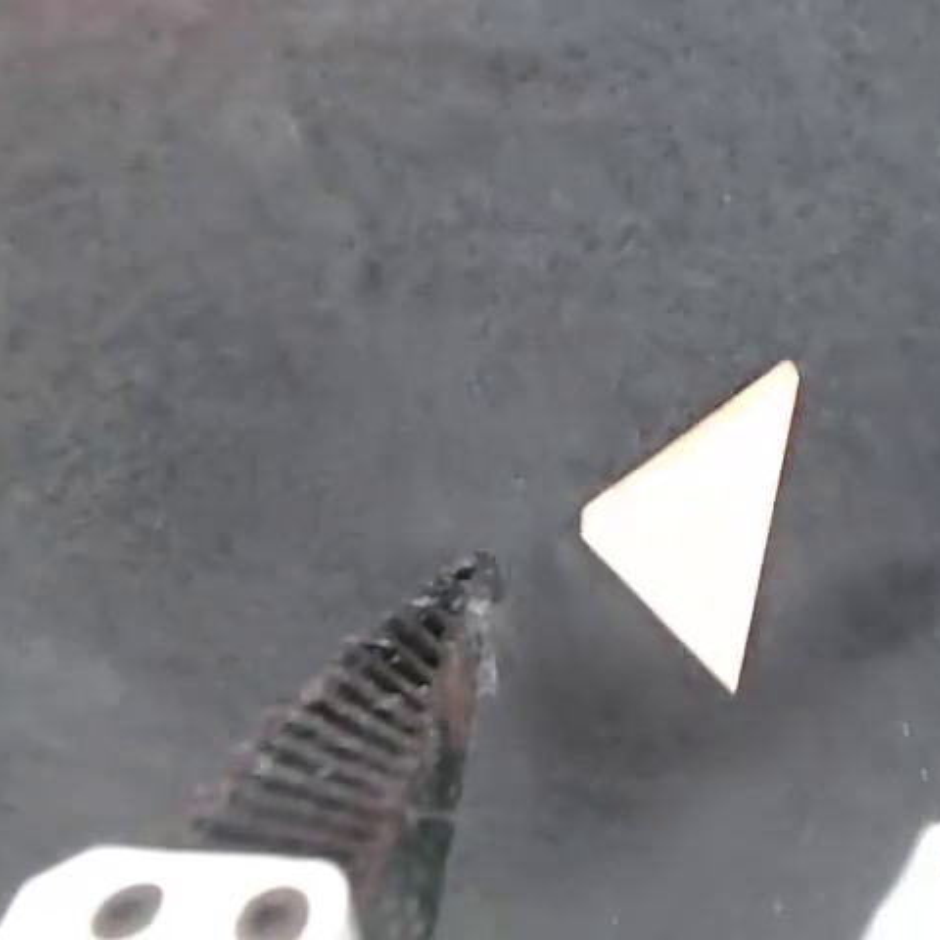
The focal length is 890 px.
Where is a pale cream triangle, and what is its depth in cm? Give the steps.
Location: (702, 514)
Edge pixels: (601, 493), (769, 528)
Size in the image = √((769 - 601)² + (528 - 493)²) = 172 px
Actual size ≈ 2.7 cm
Distance from the camera = focal length · actual size / size in the image = 890 · 2.7 / 172 = 14.0 cm
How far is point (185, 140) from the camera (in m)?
0.111
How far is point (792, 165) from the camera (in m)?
0.111
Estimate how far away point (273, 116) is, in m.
0.109
